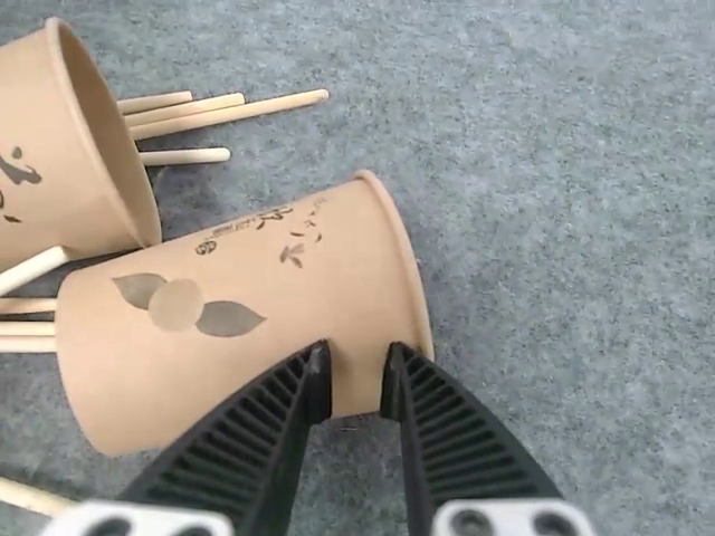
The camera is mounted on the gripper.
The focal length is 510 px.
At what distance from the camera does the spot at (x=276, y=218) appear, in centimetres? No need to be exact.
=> 15 cm
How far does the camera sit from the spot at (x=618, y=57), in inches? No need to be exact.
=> 11 in
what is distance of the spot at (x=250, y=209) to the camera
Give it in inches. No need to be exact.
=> 9 in
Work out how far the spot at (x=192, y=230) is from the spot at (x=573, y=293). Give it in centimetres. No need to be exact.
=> 17 cm
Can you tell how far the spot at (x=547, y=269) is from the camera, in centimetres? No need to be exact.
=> 22 cm
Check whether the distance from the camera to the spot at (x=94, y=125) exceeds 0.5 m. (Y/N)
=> N
